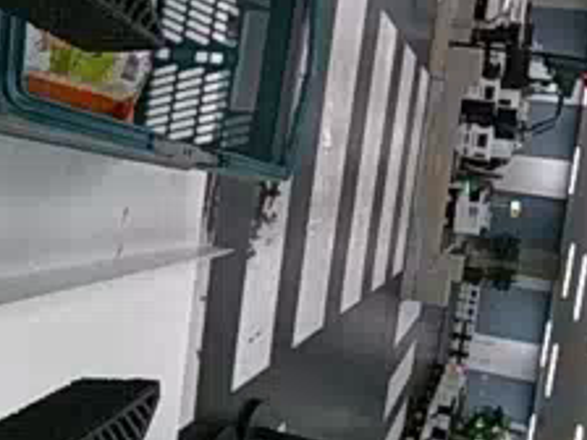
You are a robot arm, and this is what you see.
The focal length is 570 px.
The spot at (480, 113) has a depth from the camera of eight hundred eighty-two centimetres.
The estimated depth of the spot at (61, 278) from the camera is forty-six centimetres.
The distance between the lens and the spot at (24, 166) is forty-four centimetres.
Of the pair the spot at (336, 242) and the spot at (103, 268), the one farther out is the spot at (336, 242).
